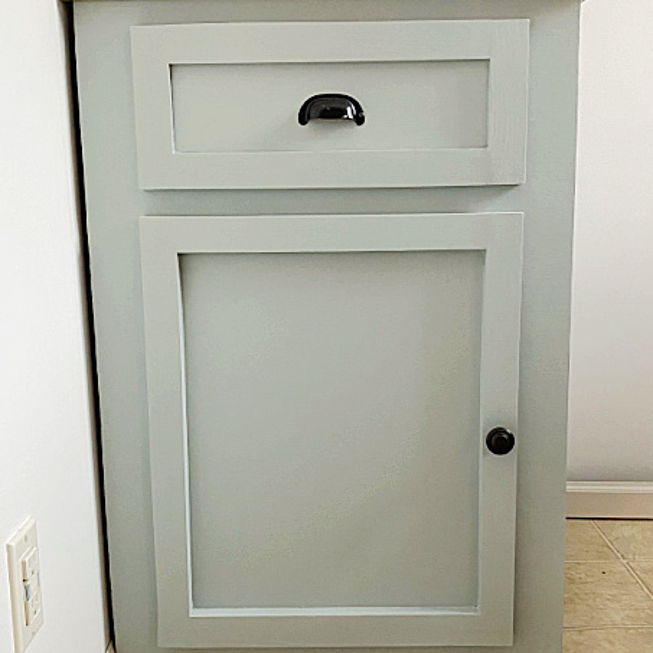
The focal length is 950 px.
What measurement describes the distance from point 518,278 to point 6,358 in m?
0.64

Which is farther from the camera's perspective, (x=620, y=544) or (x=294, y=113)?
(x=620, y=544)

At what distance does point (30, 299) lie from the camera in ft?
3.40

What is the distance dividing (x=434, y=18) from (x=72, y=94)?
1.55 feet

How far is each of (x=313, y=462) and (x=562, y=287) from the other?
1.33ft

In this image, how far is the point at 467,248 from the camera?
1.23 m

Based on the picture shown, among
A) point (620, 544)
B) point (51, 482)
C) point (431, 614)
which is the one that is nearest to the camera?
point (51, 482)

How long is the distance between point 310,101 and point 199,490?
0.54m

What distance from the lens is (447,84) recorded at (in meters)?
1.21

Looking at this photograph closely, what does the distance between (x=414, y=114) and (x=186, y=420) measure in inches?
19.7

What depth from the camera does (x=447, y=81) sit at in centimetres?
121

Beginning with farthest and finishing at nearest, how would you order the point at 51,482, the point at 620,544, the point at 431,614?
the point at 620,544 > the point at 431,614 > the point at 51,482

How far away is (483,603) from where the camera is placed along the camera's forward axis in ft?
4.31

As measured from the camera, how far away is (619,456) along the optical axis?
2.03 metres

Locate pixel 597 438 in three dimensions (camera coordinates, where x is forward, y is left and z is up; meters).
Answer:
(2.02, -0.57, -0.24)

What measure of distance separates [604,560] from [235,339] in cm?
96

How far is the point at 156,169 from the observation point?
3.99 ft

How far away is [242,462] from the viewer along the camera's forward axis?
1.29 metres

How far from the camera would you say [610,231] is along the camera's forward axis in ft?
6.35

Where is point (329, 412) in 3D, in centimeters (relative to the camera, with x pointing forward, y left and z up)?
(129, 0, -12)

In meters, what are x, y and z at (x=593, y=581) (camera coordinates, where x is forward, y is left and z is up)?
(1.73, -0.48, -0.46)
